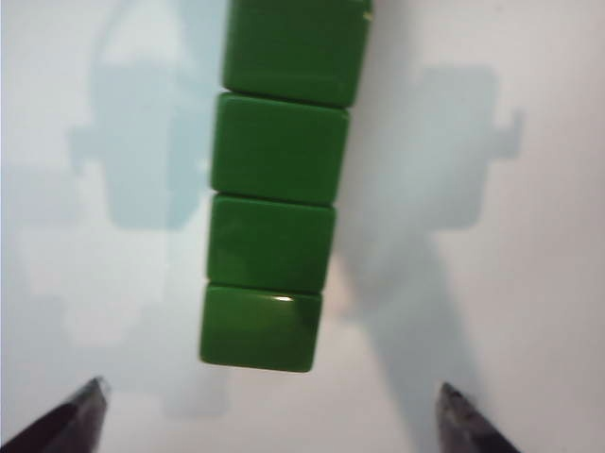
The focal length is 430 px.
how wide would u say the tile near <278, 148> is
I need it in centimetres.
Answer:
4.2 cm
